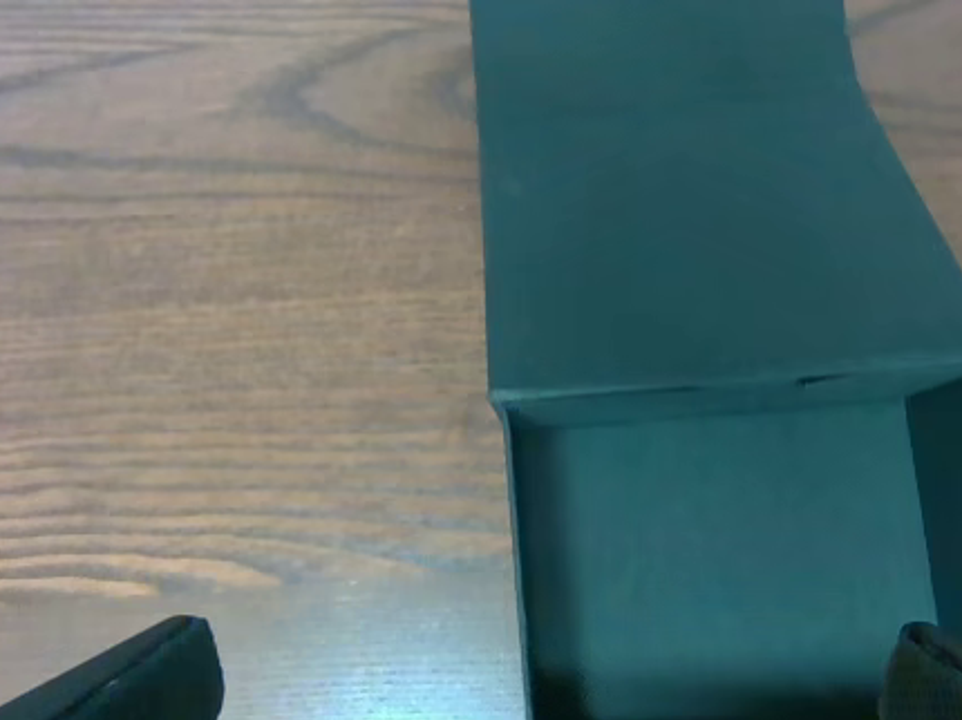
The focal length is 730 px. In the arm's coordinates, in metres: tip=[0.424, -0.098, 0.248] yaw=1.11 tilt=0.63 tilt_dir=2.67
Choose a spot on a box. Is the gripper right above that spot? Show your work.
Box: at (746, 345)
Spot straight below the gripper: (537, 565)
Error right in the image: about 0.083 m
Error up in the image: about 0.090 m
Image right, in the arm's axes = (cos(yaw), sin(yaw)) = (cos(1.11), sin(1.11)) = (0.445, 0.896)
Image up, in the arm's axes = (-sin(yaw), cos(yaw)) = (-0.896, 0.445)
Move = error right * image right + error up * image up = 0.083 * (0.445, 0.896) + 0.090 * (-0.896, 0.445) = (-0.044, 0.114) m
New position = tip + move = (0.424, -0.098) + (-0.044, 0.114) = (0.380, 0.016) m
Length of the move = sqrt((-0.044)^2 + 0.114^2) = 0.122 m
Lined up (within 0.02 m)? 0.122 >= 0.02, so no
